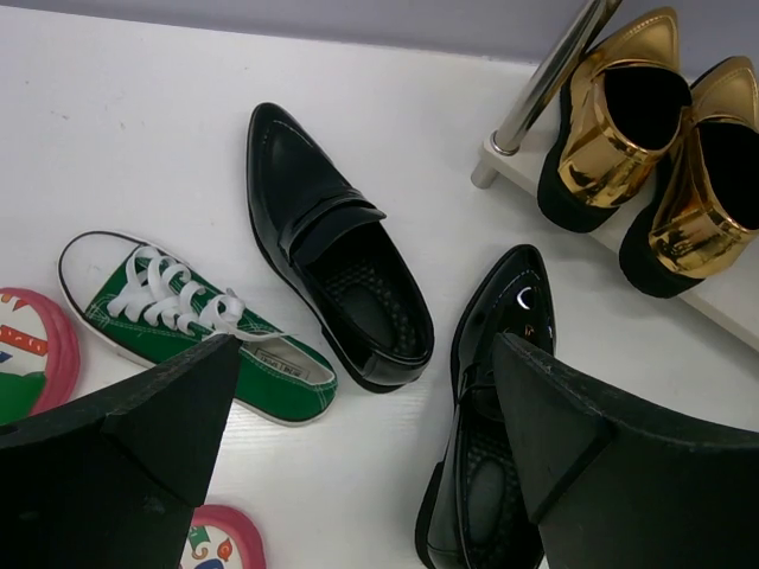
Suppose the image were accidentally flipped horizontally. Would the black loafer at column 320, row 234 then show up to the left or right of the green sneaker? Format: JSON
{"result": "left"}
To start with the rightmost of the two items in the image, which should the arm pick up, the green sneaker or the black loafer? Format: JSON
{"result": "the black loafer"}
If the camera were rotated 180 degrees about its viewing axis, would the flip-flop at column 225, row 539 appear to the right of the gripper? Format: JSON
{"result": "yes"}
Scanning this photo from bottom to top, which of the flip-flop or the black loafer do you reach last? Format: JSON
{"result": "the black loafer"}
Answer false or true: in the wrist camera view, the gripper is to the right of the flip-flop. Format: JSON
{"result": "true"}
